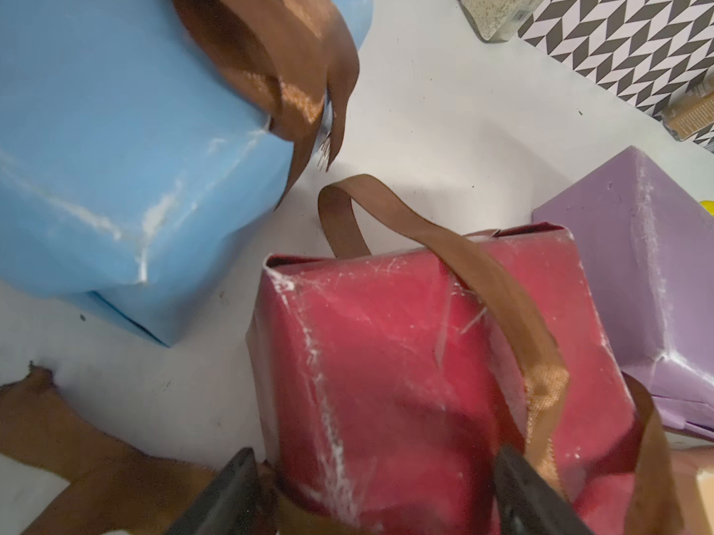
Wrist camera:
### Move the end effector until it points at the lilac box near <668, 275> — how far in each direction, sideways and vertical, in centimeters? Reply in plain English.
17.3 centimetres to the right and 0.1 centimetres up to line up with the lilac box near <668, 275>.

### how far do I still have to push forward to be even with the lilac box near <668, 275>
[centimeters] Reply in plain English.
Still 9.3 centimetres.

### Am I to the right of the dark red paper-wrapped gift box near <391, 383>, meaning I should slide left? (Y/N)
N.

